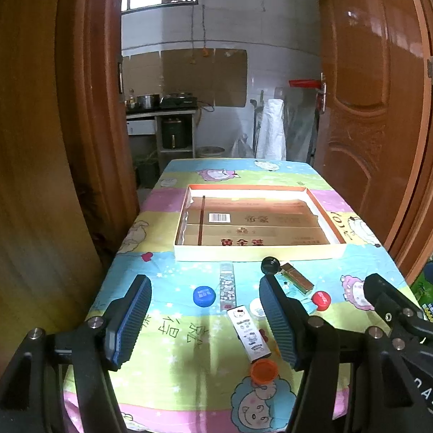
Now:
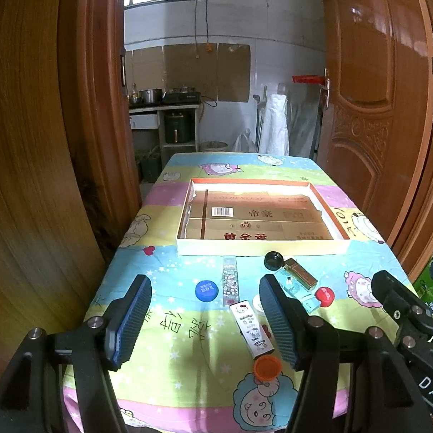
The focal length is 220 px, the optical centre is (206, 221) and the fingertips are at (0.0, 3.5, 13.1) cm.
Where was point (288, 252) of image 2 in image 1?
[285, 257]
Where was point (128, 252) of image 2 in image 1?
[126, 258]
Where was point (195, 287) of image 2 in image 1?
[193, 293]
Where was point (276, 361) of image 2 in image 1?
[272, 365]
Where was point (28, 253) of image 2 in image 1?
[26, 258]
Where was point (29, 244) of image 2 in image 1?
[27, 249]
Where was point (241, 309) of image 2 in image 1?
[238, 314]
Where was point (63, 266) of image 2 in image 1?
[61, 271]
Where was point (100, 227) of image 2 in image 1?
[98, 233]
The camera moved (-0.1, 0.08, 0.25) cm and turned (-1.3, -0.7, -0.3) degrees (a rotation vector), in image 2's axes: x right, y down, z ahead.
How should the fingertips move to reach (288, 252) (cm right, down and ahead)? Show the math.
Same point in image 1: (285, 257)
Lens distortion: small
With the camera's turn undone = (285, 257) rotated by (1.3, 0.7, 0.3) degrees = (288, 252)
Disparity in x = 288 - 288 = 0 px, too small to triangulate
Estimated depth: about 33.5 cm
Right of the camera: about 13.3 cm
Down from the camera: about 5.0 cm
Offset = (right, down, depth) - fingertips = (13.3, 5.0, 33.5) - (0.0, 3.5, 13.1) = (13.3, 1.5, 20.4) cm
Between the fingers? no
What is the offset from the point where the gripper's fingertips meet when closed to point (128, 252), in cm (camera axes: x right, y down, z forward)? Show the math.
Same point in image 1: (126, 258)
Lens distortion: small
With the camera's turn undone = (126, 258) rotated by (1.3, 0.7, 0.3) degrees = (129, 252)
Disparity in x = 129 - 128 = 1 px, too small to triangulate
Estimated depth: about 35.0 cm
Right of the camera: about -13.1 cm
Down from the camera: about 5.2 cm
Offset = (right, down, depth) - fingertips = (-13.1, 5.2, 35.0) - (0.0, 3.5, 13.1) = (-13.1, 1.7, 21.9) cm
Between the fingers? no
